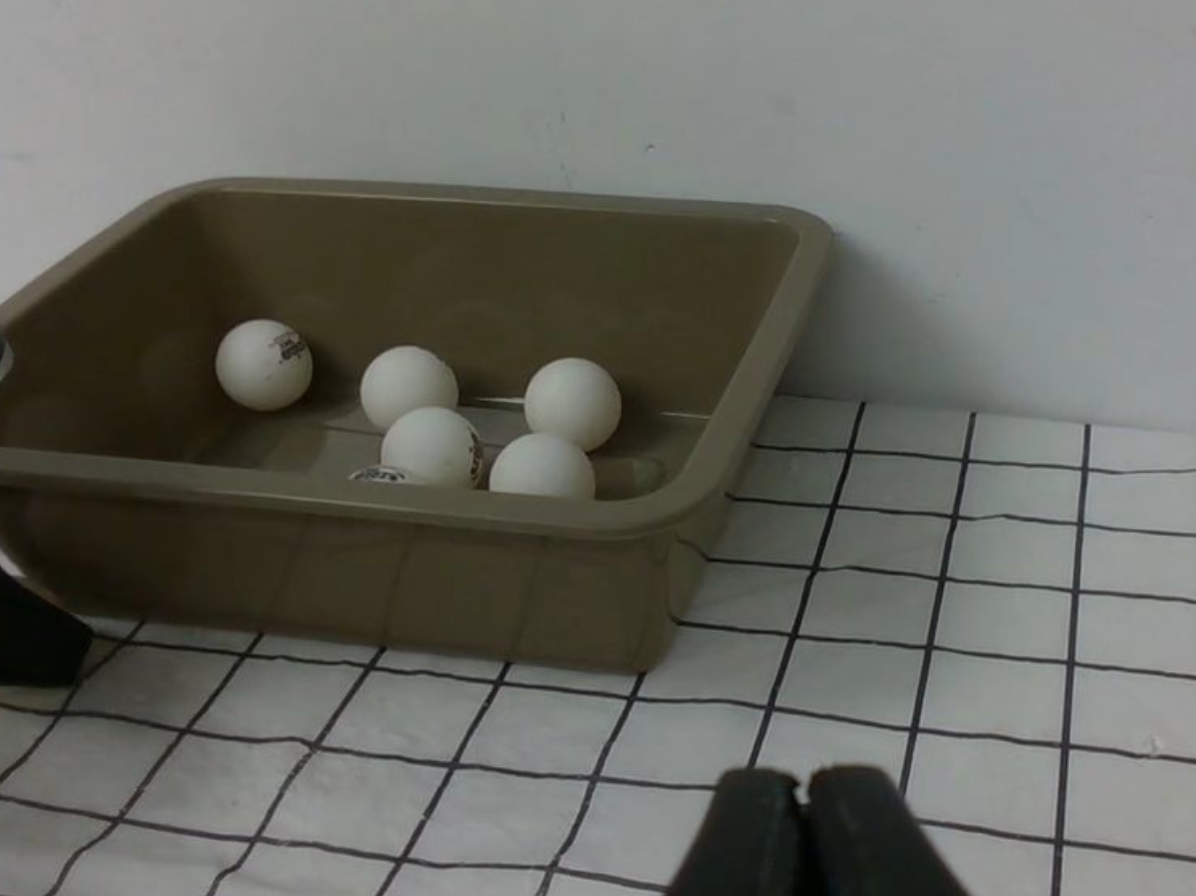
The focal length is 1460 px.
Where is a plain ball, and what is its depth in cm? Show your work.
Location: (570, 394)
Endpoints: (530, 384), (619, 417)
Apparent span = sqrt((619 - 530)^2 + (417 - 384)^2) = 95 px
Actual span: about 3.9 cm
Depth = focal length * actual span / apparent span = 1460 * 3.9 / 95 = 59.9 cm
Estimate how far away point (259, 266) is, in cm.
64.7
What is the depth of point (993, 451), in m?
0.610
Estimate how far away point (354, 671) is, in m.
0.513
